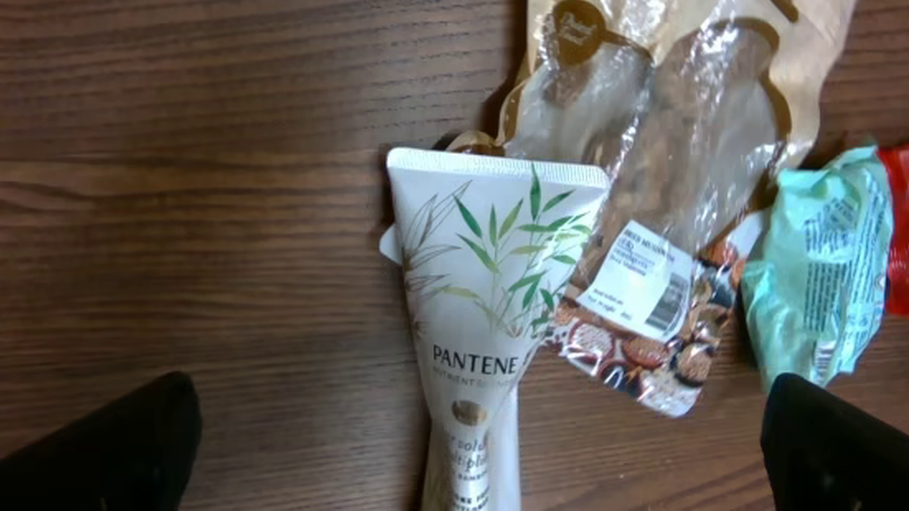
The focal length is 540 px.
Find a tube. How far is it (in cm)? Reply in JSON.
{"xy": [494, 213], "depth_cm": 19.2}
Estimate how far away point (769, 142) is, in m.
0.232
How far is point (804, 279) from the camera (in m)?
0.240
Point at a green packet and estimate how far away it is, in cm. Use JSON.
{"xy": [812, 281], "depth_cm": 23.9}
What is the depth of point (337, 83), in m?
0.206
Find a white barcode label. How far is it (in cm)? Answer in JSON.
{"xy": [637, 294], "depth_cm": 22.0}
